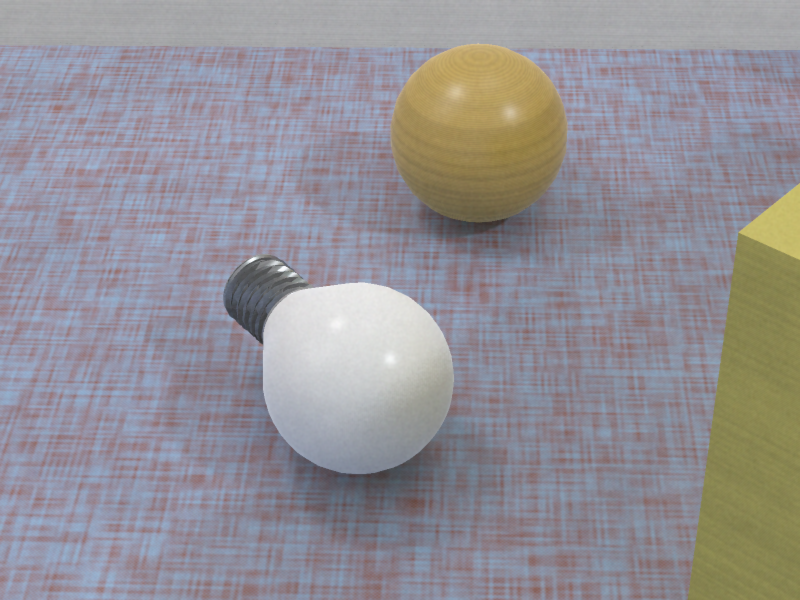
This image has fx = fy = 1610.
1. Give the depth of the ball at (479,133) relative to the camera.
57.2 centimetres
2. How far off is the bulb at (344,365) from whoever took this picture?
47.2 centimetres
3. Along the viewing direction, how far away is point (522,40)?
104.5 centimetres
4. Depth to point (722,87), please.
69.4 centimetres
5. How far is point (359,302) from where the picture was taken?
48.3 centimetres
